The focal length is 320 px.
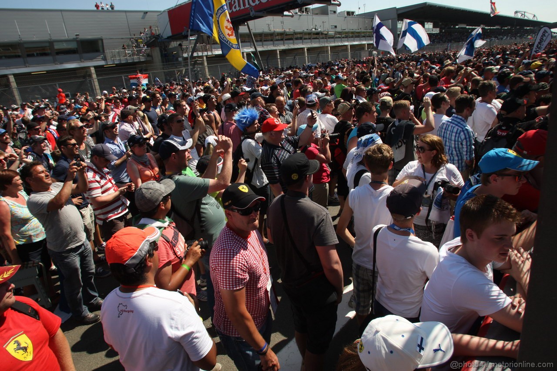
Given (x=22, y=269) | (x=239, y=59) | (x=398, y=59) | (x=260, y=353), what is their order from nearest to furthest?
1. (x=260, y=353)
2. (x=22, y=269)
3. (x=239, y=59)
4. (x=398, y=59)

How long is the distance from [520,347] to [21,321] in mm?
2362

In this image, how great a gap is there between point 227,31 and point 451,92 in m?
6.45

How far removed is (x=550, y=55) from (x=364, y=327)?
18808mm

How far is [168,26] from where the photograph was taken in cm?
3966

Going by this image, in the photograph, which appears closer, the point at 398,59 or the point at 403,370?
the point at 403,370

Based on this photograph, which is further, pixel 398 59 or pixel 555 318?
pixel 398 59

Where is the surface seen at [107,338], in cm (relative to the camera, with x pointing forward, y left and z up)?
(187, 99, -88)

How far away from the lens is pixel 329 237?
2.24 metres

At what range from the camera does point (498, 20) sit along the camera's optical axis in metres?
72.2

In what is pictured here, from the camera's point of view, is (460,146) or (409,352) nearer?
(409,352)

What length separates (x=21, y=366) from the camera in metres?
1.74

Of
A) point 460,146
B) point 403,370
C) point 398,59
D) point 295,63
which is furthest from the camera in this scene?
point 295,63

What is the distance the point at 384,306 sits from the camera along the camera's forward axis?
2439 mm

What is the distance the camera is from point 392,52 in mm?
12789

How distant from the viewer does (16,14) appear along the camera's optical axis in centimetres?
3350

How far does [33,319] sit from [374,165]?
2.66 m

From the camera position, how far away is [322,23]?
55.0m

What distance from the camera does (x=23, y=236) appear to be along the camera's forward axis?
3.63 metres

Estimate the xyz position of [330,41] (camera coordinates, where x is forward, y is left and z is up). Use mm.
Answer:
(55438, -9012, 24681)

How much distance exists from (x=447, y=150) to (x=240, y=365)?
3799mm

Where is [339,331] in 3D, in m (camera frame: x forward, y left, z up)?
(3.15, -0.59, -1.42)

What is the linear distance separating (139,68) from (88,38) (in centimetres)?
573
